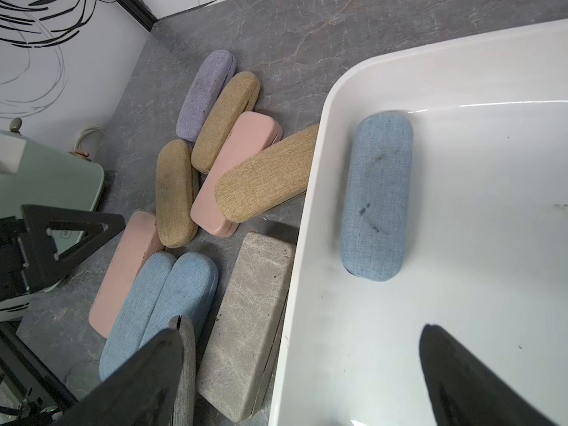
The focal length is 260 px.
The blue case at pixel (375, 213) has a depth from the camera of 243 millimeters.
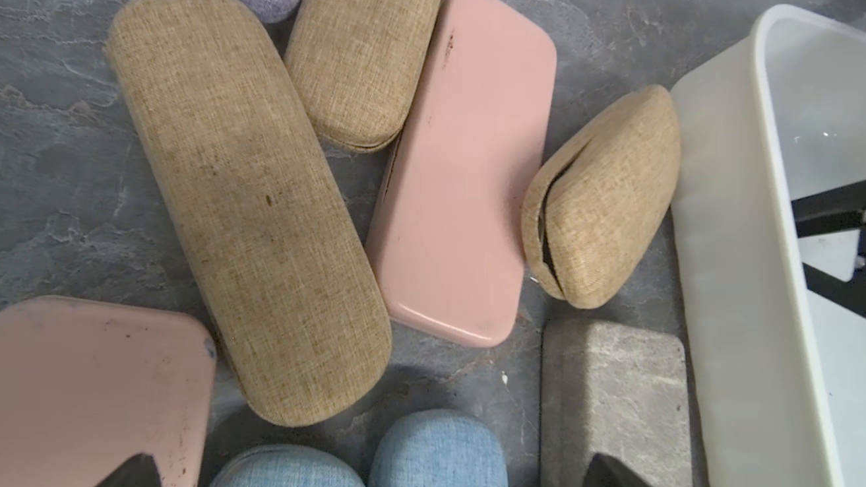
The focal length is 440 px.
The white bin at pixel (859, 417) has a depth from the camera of 323 millimeters.
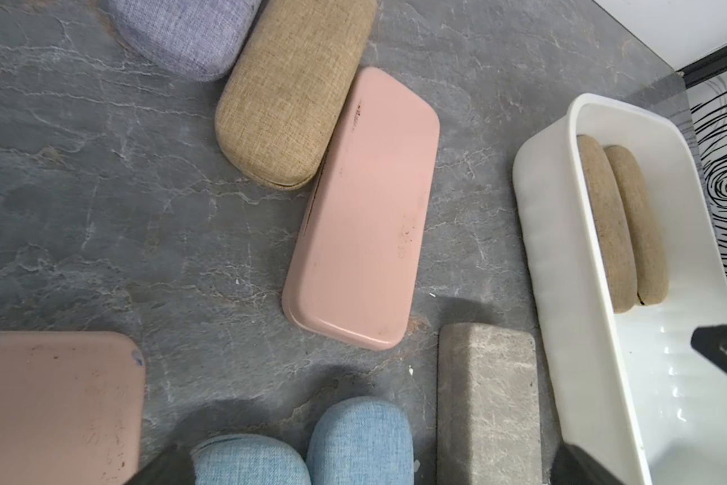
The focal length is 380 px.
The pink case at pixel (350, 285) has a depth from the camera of 204 millimeters.
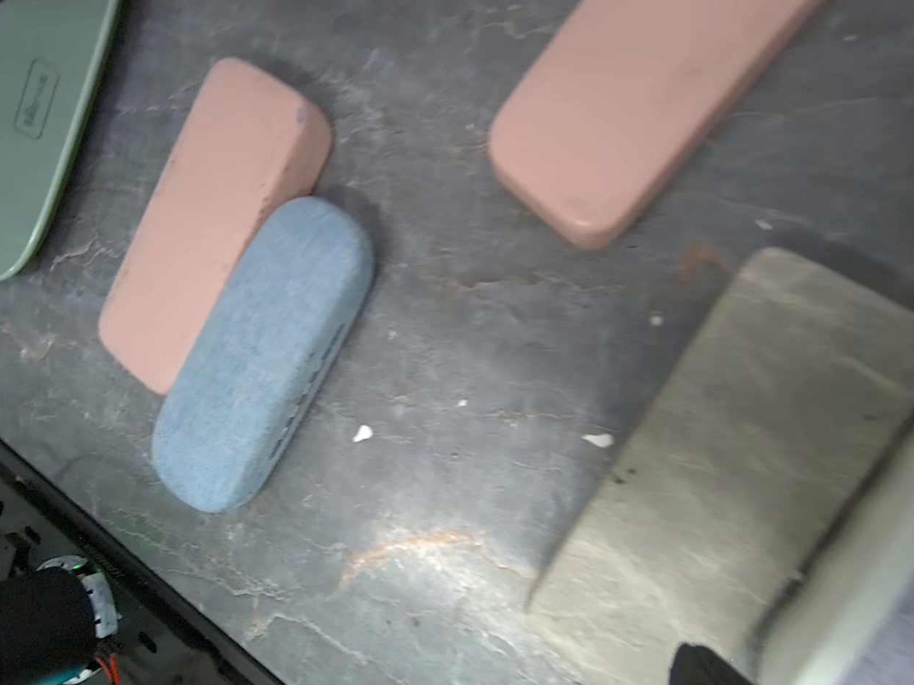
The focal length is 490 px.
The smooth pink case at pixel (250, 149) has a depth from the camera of 243 millimeters.
